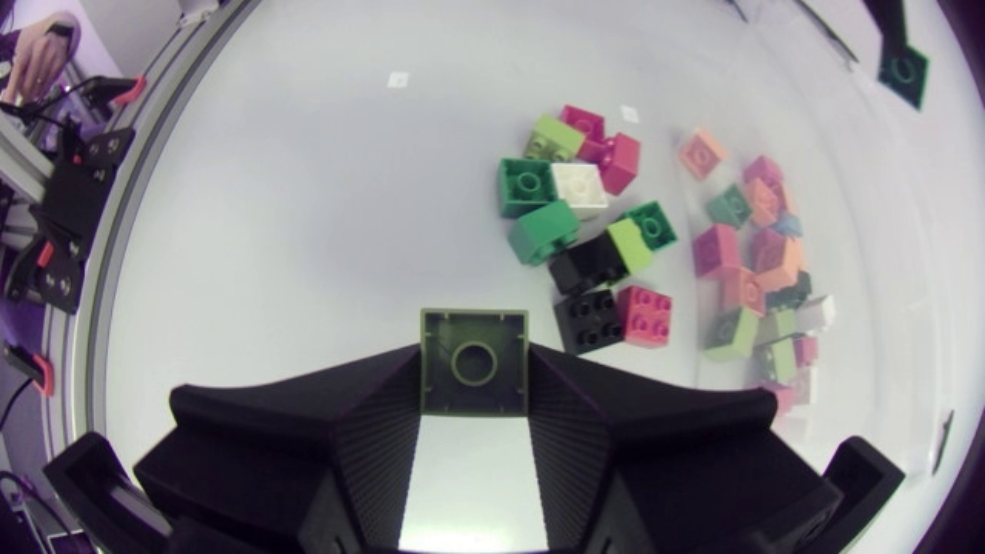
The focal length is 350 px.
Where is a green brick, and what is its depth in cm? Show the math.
Pixel: (545, 230)
Opposite edges: (532, 212), (555, 252)
Span in pixels = sqrt((555 - 532)^2 + (252 - 212)^2) = 46 px
Physical span: about 2.5 cm
Depth = focal length * physical span / span in pixels = 350 * 2.5 / 46 = 19.0 cm
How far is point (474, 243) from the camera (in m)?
0.211
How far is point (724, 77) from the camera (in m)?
0.337
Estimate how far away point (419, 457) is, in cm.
16.7
